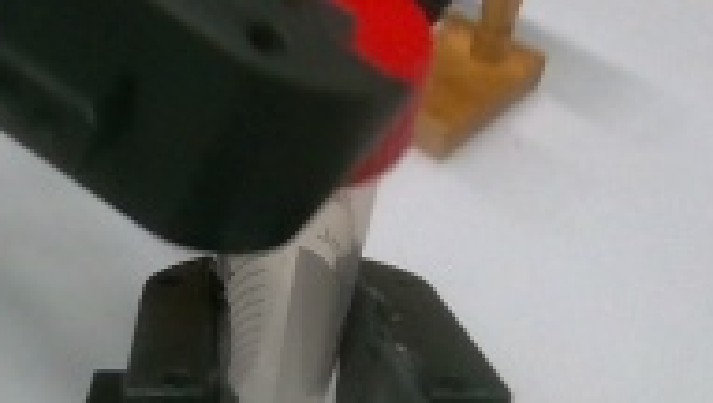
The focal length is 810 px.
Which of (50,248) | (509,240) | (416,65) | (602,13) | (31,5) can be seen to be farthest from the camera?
(602,13)

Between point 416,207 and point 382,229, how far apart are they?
1.6 centimetres

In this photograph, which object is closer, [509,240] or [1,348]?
[1,348]

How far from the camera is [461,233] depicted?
295mm

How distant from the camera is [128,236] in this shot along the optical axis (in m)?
0.28

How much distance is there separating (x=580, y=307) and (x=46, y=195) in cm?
18.7

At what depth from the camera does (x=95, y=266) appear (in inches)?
10.37

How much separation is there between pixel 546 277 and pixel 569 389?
4.3 cm

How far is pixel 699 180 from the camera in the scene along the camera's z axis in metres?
0.33

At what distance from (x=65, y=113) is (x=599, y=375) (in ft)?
0.74

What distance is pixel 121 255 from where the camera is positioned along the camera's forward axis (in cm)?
26.9

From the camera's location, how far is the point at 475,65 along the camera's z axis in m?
0.34

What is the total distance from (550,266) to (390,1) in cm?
22.0

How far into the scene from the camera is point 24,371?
0.758 feet

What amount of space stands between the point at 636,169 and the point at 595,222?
35 mm

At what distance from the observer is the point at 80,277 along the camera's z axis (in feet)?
0.85

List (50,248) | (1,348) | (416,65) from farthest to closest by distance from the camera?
(50,248)
(1,348)
(416,65)

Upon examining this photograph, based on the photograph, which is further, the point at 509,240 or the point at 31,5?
the point at 509,240

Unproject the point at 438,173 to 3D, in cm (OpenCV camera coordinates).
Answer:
(2.9, -1.0, 31.5)

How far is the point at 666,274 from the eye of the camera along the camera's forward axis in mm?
293

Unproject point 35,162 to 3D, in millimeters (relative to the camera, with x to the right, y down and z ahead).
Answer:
(-122, -16, 296)

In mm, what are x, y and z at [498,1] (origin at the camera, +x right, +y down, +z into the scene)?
(50, -73, 325)
